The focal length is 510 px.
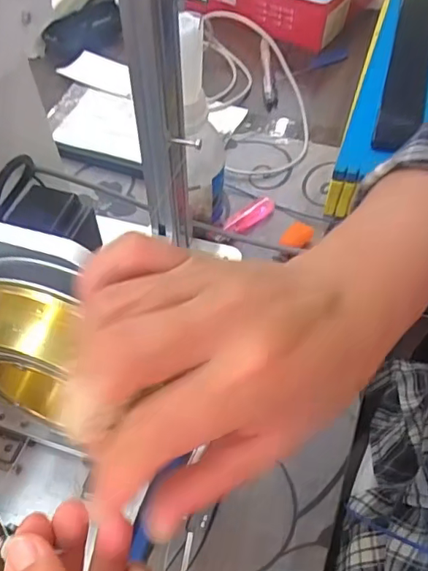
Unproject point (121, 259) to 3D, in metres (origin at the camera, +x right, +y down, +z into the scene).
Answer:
(-0.033, -0.007, 0.184)

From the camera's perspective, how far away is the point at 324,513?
35.7 cm

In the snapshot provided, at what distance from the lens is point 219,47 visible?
702mm

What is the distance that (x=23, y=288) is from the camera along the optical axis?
0.734 ft

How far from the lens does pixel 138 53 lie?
355 mm

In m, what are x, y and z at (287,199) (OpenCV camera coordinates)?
(0.073, -0.077, 0.561)

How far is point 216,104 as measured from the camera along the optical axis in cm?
65.7

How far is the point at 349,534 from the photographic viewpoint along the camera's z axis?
1.158 feet

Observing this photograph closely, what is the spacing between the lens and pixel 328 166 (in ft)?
1.93

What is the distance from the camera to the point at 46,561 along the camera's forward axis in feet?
0.62

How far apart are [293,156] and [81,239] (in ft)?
0.97

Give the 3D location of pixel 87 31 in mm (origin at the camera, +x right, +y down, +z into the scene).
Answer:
(-167, -308, 736)

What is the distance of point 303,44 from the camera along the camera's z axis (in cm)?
73.2
